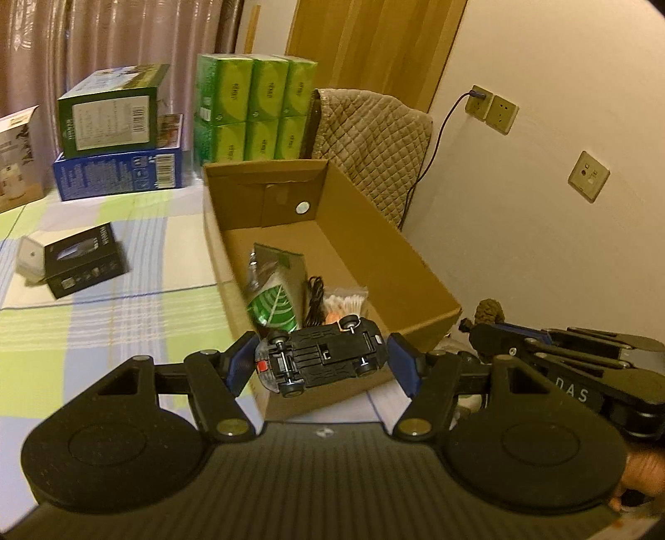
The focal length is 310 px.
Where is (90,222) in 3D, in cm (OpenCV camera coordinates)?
(-42.3, -7.4, 44.2)

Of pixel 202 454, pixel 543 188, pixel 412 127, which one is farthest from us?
pixel 412 127

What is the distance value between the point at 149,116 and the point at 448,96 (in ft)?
2.70

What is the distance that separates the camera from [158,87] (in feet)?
1.36

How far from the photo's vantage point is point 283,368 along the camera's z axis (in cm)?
12.6

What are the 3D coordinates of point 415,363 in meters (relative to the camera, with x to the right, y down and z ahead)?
(0.033, 0.036, 0.104)

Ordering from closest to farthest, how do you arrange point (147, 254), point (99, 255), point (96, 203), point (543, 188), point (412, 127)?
point (99, 255) < point (147, 254) < point (96, 203) < point (543, 188) < point (412, 127)

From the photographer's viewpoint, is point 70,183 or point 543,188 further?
point 543,188

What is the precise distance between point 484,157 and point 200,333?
809 millimetres

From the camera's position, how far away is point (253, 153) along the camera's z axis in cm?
62.8

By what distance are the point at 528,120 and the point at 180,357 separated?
2.858 ft

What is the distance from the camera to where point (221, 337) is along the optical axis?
366 millimetres

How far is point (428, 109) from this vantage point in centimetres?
87.7

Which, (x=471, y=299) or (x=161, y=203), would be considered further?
(x=471, y=299)

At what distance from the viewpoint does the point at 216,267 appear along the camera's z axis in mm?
385

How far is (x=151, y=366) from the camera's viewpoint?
0.265 feet

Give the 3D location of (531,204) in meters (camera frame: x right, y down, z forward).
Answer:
(0.520, -0.146, 0.642)

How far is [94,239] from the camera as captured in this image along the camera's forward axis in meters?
0.36

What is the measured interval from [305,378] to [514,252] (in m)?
0.78

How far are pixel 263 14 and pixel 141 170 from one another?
660 mm

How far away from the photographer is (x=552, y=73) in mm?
486

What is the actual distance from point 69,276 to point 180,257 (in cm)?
18.0
